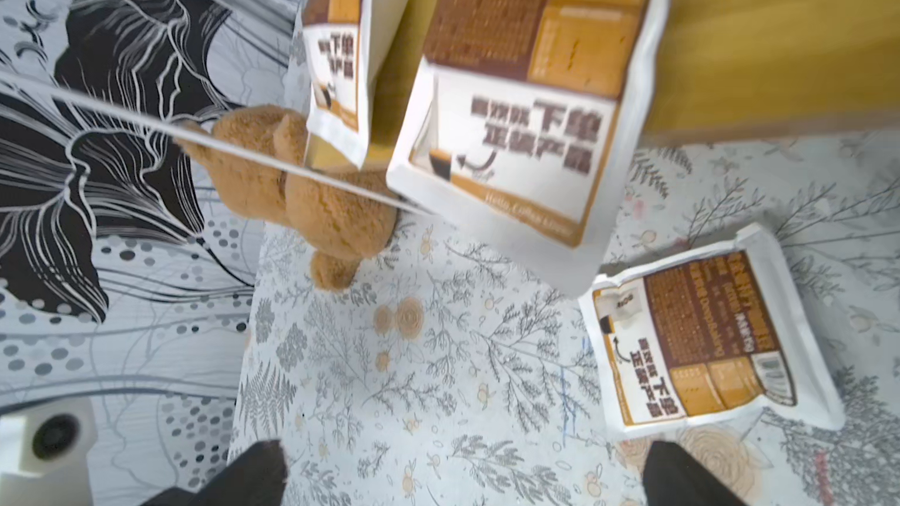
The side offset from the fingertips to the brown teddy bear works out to 4.4 inches to the left.
